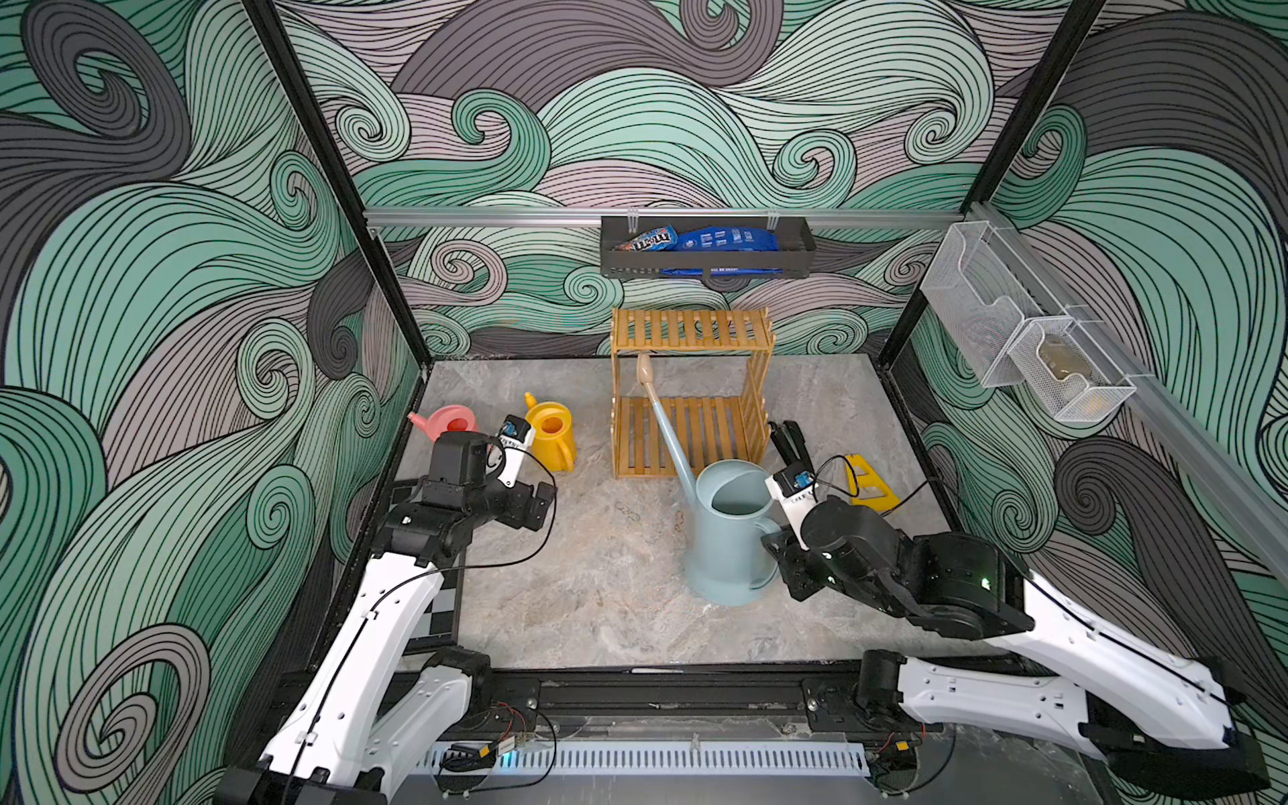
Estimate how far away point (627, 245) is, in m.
0.95
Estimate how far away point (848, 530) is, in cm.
44.0
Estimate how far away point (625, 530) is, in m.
0.94
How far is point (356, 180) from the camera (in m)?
0.93
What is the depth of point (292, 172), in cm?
80.7
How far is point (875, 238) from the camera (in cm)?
102.7
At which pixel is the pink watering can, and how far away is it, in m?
(451, 417), 0.969 m
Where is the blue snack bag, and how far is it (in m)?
(727, 237), 0.934 m
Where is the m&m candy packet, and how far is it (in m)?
(665, 239), 0.932 m
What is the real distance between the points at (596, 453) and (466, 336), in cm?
47.6
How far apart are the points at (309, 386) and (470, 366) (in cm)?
41.3
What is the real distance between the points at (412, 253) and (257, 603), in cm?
70.4
